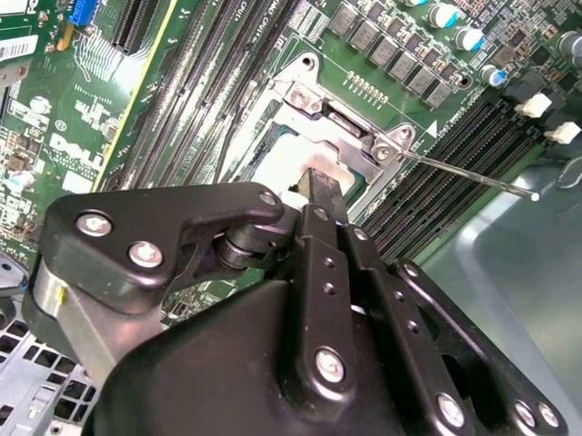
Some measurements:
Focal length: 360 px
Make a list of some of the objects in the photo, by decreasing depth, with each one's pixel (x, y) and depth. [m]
1. cylindrical capacitor: [18, 182]; 0.187 m
2. black expansion slot: [490, 138]; 0.169 m
3. green motherboard: [102, 94]; 0.163 m
4. cylindrical capacitor: [494, 76]; 0.148 m
5. cylindrical capacitor: [466, 38]; 0.141 m
6. black expansion slot: [132, 26]; 0.139 m

